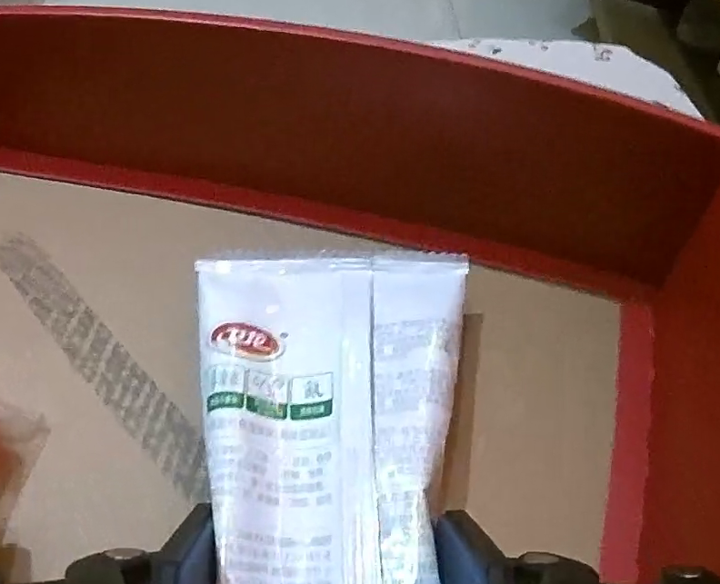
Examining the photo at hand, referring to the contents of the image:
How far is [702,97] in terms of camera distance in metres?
0.547

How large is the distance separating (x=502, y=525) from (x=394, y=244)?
0.304 feet

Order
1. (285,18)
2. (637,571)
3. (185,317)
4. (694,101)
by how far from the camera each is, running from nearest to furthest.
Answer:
1. (637,571)
2. (185,317)
3. (694,101)
4. (285,18)

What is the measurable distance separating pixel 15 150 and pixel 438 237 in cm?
16.2

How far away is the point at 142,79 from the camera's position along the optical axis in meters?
0.191

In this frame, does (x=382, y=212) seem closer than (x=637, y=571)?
No

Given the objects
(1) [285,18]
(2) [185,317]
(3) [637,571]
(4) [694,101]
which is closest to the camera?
(3) [637,571]

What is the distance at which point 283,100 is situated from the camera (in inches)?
7.36

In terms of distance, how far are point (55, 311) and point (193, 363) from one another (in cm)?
5.0

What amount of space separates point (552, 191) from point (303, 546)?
12.0 cm

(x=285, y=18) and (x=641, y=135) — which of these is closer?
(x=641, y=135)

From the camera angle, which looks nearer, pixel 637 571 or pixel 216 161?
pixel 637 571

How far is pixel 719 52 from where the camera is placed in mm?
571

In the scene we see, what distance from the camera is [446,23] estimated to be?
81.5 cm

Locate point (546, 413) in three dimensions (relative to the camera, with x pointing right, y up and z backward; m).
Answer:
(0.053, -0.034, -0.185)

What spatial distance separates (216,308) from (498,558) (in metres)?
0.098

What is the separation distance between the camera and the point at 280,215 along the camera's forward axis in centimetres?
21.7

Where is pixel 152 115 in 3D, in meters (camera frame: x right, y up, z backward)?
(-0.065, 0.057, -0.204)

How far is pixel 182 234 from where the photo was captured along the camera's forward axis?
0.704 ft

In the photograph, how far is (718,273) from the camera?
16.4cm

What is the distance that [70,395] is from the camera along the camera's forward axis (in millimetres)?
180

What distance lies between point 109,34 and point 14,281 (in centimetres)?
8.5

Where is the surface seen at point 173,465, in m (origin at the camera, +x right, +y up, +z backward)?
(-0.049, -0.045, -0.171)
